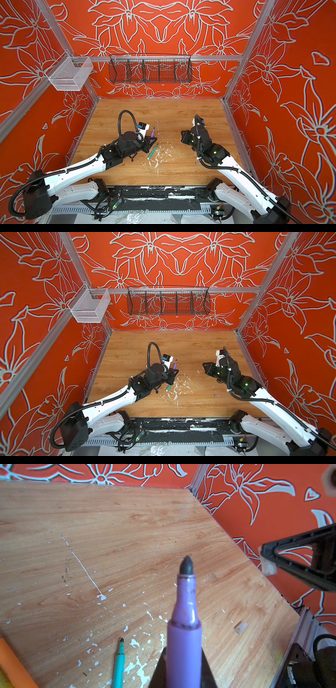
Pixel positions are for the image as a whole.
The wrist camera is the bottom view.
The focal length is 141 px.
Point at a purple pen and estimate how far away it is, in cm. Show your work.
Location: (184, 640)
Edge pixels: (167, 629), (202, 630)
Size in the image = sqrt((202 - 167)^2 + (630 - 629)^2) = 35 px
Real size ≈ 1.4 cm
Depth = focal length * real size / size in the image = 141 * 1.4 / 35 = 5.6 cm
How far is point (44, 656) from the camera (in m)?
0.209
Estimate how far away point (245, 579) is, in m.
0.502
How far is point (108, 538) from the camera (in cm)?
36.8
